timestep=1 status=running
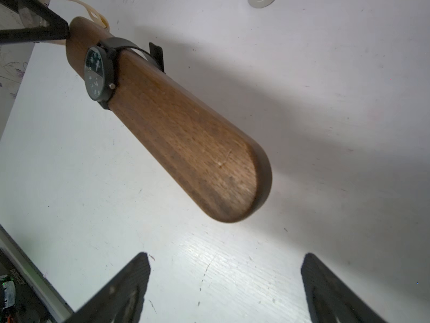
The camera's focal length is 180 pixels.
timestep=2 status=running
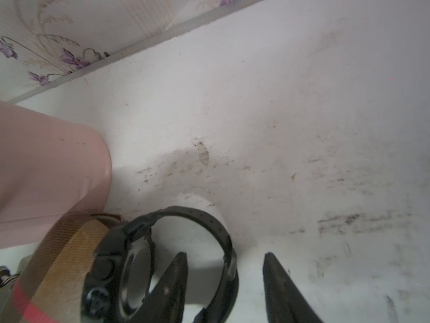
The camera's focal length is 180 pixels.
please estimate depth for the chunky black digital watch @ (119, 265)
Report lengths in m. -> 0.091 m
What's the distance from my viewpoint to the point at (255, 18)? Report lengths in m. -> 0.134 m
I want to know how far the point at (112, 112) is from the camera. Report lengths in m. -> 0.163 m
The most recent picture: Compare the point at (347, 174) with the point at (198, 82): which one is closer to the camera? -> the point at (347, 174)
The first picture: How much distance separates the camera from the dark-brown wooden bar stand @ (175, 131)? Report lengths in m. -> 0.117 m
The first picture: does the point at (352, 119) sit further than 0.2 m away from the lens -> no
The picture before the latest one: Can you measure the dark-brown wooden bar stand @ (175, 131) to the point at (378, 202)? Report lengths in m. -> 0.158 m
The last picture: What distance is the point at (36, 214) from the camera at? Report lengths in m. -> 0.113 m
